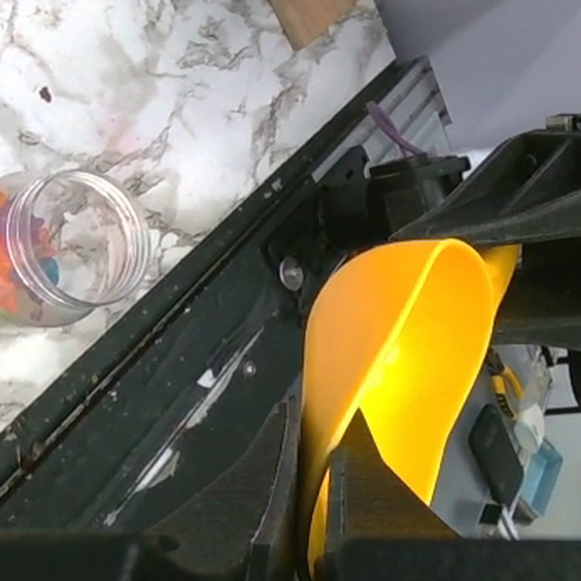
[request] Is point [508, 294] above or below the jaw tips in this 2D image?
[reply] above
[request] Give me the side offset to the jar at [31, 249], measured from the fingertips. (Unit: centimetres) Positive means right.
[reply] -12.5
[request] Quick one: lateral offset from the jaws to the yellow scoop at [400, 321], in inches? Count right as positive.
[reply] 0.7
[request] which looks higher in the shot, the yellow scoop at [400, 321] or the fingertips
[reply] the yellow scoop at [400, 321]
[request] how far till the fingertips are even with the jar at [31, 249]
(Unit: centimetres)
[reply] 11.9
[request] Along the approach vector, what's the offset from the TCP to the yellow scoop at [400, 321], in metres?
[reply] 0.010
